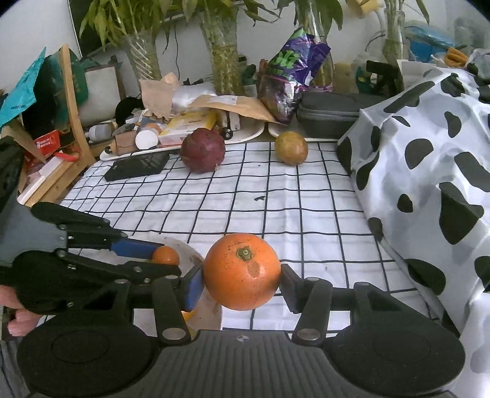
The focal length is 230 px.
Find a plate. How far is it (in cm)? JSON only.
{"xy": [187, 248], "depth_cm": 23.5}
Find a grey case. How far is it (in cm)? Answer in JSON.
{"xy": [331, 118], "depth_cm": 35.0}
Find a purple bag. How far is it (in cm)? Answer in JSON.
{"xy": [294, 76], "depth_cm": 39.7}
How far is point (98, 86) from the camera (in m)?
0.778
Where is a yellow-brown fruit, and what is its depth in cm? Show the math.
Location: (291, 148)
Edges: (274, 148), (308, 148)
Size in the image = 308 - 274 = 34 px
Physical size ≈ 5.5 cm
Depth = focal length · physical size / size in the image = 230 · 5.5 / 34 = 37.2 cm
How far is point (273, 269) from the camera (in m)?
0.120
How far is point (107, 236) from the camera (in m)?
0.184
